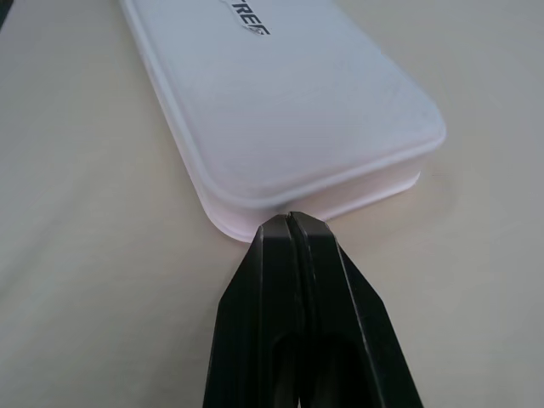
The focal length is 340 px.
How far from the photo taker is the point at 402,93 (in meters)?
0.116

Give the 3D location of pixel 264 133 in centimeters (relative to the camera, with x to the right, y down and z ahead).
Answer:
(-0.1, -2.1, 10.2)

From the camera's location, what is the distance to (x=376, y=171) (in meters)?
0.100

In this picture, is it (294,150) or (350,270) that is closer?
(350,270)

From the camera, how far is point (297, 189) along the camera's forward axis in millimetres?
93

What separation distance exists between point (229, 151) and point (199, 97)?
0.026 metres

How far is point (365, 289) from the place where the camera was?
6.4 centimetres

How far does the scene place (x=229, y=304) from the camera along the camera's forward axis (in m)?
0.063

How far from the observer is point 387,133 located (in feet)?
0.338

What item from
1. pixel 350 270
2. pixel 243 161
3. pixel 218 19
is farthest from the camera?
pixel 218 19

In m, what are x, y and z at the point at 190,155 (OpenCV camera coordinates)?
(-0.022, -0.014, 0.097)

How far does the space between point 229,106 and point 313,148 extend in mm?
31

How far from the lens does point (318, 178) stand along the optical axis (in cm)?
9.4

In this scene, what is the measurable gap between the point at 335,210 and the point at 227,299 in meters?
0.057

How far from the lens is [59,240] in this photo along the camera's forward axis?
107mm

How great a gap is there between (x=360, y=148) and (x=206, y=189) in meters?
0.047

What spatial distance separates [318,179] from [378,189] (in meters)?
0.029

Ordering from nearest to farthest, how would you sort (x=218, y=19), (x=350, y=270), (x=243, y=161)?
(x=350, y=270)
(x=243, y=161)
(x=218, y=19)

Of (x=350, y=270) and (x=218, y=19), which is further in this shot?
(x=218, y=19)

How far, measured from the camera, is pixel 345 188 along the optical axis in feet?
0.331

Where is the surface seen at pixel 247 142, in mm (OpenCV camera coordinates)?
(-6, -18, 100)
